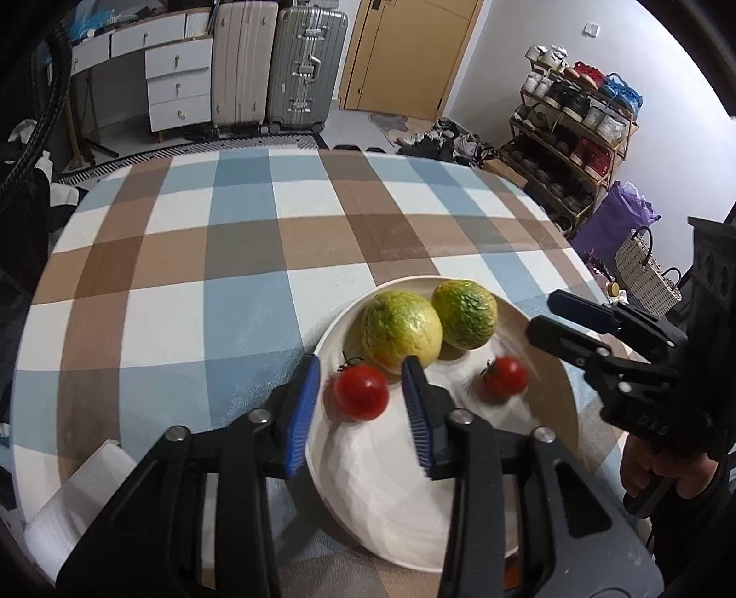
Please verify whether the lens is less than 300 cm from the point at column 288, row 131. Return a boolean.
True
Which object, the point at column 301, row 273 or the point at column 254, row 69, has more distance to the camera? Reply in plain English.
It would be the point at column 254, row 69.
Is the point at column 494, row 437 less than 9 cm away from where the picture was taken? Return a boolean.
True
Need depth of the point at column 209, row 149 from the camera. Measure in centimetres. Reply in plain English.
Its depth is about 131 cm.
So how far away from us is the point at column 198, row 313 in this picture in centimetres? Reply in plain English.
About 20 cm from the camera.
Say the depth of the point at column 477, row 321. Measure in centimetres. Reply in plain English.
19 cm, roughly.
